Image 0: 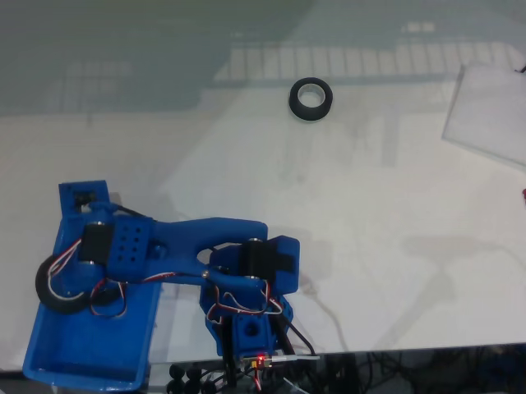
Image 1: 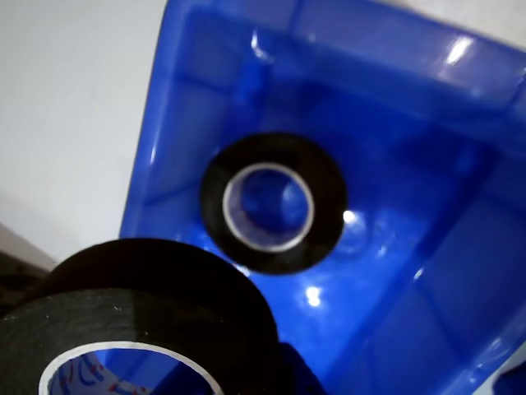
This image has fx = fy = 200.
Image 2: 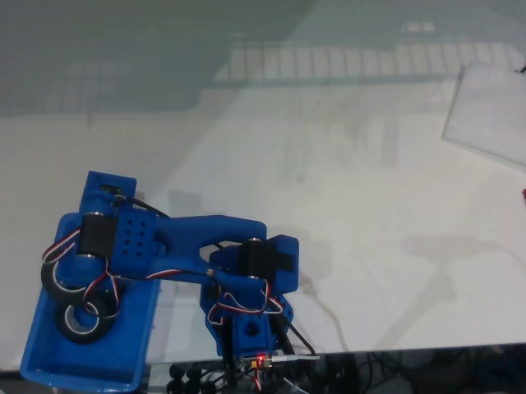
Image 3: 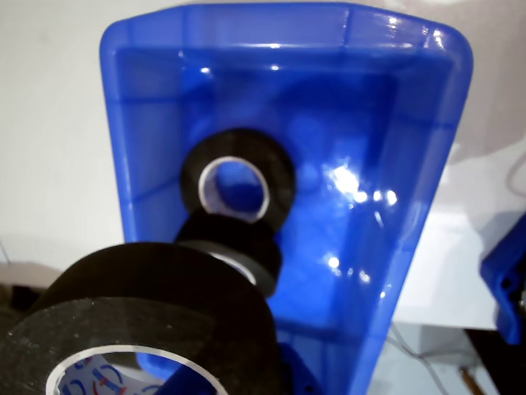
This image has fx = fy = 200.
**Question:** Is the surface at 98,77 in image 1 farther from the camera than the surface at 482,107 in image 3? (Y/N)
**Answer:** Y

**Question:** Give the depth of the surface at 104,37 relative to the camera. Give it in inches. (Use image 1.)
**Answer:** 6.1 inches

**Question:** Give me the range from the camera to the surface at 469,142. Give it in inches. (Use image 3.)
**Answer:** 5.7 inches

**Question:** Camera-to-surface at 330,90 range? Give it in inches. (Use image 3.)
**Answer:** 5.8 inches

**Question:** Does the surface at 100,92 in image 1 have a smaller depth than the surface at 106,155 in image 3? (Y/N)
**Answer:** Y

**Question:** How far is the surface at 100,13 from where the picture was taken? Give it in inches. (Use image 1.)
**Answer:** 6.0 inches

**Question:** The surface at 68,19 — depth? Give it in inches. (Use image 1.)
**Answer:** 6.3 inches

